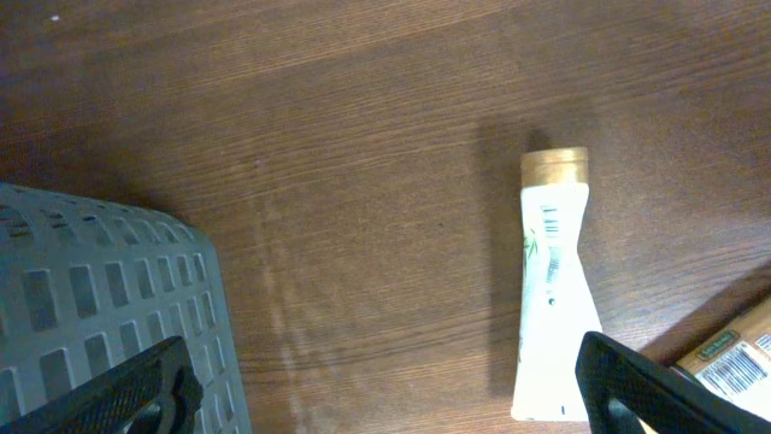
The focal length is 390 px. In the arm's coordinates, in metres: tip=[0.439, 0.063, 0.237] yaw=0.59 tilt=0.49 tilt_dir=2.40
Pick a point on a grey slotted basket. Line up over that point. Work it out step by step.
Grey slotted basket: pixel (111, 282)
Where the gripper would land: (422, 263)
Error right in the picture: about -0.165 m
Error up in the picture: about -0.002 m
Picture right, in the arm's axes = (cos(yaw), sin(yaw)) = (cos(0.59), sin(0.59)) = (0.831, 0.556)
Picture up, in the arm's axes = (-sin(yaw), cos(yaw)) = (-0.556, 0.831)
Move = error right * picture right + error up * picture up = -0.165 * (0.831, 0.556) + (-0.002) * (-0.556, 0.831) = (-0.136, -0.093) m
New position = tip + move = (0.439, 0.063) + (-0.136, -0.093) = (0.303, -0.030) m
Length of the move = sqrt((-0.136)^2 + (-0.093)^2) = 0.165 m
Lined up before the move (within 0.02 m)? 0.165 >= 0.02, so no
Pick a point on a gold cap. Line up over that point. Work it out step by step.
Gold cap: pixel (555, 166)
Where the gripper would land: (422, 263)
Error right in the picture: about 0.101 m
Error up in the picture: about 0.078 m
Picture right, in the arm's axes = (cos(yaw), sin(yaw)) = (cos(0.59), sin(0.59)) = (0.831, 0.556)
Picture up, in the arm's axes = (-sin(yaw), cos(yaw)) = (-0.556, 0.831)
Move = error right * picture right + error up * picture up = 0.101 * (0.831, 0.556) + 0.078 * (-0.556, 0.831) = (0.041, 0.121) m
New position = tip + move = (0.439, 0.063) + (0.041, 0.121) = (0.480, 0.184) m
Length of the move = sqrt(0.041^2 + 0.121^2) = 0.128 m
Lined up before the move (within 0.02 m)? 0.128 >= 0.02, so no
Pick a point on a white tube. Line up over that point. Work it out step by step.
White tube: pixel (558, 317)
Where the gripper would land: (422, 263)
Error right in the picture: about 0.106 m
Error up in the picture: about -0.036 m
Picture right, in the arm's axes = (cos(yaw), sin(yaw)) = (cos(0.59), sin(0.59)) = (0.831, 0.556)
Picture up, in the arm's axes = (-sin(yaw), cos(yaw)) = (-0.556, 0.831)
Move = error right * picture right + error up * picture up = 0.106 * (0.831, 0.556) + (-0.036) * (-0.556, 0.831) = (0.108, 0.029) m
New position = tip + move = (0.439, 0.063) + (0.108, 0.029) = (0.547, 0.092) m
Length of the move = sqrt(0.108^2 + 0.029^2) = 0.112 m
Lined up before the move (within 0.02 m)? 0.112 >= 0.02, so no
